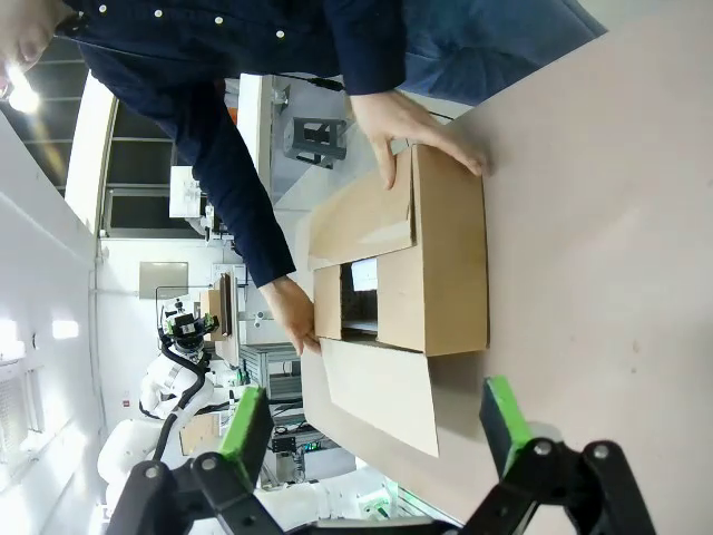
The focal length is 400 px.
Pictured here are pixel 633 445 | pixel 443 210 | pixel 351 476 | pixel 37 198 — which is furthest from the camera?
pixel 37 198

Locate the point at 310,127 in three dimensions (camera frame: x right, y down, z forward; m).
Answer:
(-0.372, -1.159, 2.928)

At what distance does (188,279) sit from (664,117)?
6.079 meters

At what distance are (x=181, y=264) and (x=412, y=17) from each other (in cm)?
576.1

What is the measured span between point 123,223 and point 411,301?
6112 millimetres

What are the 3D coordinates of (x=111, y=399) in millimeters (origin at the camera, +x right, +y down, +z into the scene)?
(-3545, 1737, 4847)

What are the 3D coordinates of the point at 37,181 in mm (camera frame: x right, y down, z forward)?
(-3020, -916, 2839)

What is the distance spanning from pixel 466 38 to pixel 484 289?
457mm

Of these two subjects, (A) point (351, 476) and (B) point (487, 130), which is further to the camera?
(A) point (351, 476)

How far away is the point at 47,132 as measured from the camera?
4.120 m

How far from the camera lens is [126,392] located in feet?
16.285

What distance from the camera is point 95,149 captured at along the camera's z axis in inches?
184.06

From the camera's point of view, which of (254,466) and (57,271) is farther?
(57,271)

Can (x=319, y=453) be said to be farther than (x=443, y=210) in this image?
Yes

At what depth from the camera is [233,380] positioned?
3.007 metres

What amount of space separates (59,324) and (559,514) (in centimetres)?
466.8

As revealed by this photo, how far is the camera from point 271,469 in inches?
94.93

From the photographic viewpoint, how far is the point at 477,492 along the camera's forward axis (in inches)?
19.40

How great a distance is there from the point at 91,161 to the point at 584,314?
6.112 meters

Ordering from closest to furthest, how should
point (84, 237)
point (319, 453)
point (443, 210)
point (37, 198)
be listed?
point (443, 210), point (319, 453), point (37, 198), point (84, 237)

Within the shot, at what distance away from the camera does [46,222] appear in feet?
10.270

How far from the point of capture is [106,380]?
484.8 cm

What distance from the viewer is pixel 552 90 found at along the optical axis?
0.382 m
